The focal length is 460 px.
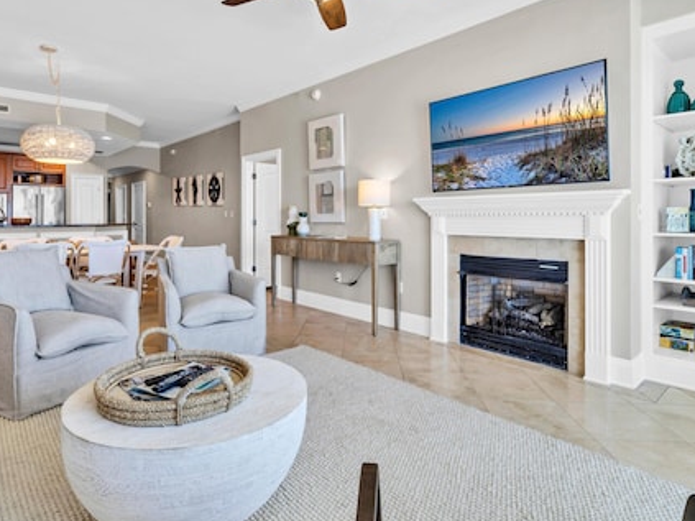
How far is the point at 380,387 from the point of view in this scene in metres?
2.85

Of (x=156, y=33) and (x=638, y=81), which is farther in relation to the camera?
(x=156, y=33)

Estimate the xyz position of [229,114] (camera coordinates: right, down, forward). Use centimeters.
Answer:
(-174, -216, 660)

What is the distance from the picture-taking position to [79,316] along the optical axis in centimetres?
265

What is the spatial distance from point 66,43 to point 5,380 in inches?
124

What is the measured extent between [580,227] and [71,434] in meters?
2.95

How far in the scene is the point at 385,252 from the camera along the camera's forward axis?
4.07m

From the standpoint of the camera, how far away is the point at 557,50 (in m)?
3.04

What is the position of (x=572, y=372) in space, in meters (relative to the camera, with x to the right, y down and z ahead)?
(1.50, 0.73, 3.15)

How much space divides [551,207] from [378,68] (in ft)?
7.03

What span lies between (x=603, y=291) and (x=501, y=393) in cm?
93

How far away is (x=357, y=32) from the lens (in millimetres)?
3814

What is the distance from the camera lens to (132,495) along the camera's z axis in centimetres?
134

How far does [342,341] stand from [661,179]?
2.55 meters

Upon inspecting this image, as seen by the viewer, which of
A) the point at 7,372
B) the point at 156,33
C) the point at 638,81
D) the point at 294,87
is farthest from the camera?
the point at 294,87

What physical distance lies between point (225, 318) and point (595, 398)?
7.71ft

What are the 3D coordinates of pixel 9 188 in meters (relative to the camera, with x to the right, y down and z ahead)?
(-6.28, -1.36, 8.43)

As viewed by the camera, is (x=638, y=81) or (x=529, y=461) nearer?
(x=529, y=461)

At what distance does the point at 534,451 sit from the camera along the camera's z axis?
212 centimetres

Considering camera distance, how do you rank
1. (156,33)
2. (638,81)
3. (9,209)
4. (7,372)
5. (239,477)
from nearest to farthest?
(239,477) → (7,372) → (638,81) → (156,33) → (9,209)

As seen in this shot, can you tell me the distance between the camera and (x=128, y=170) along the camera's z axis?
386 inches

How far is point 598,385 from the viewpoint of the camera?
2.95 m
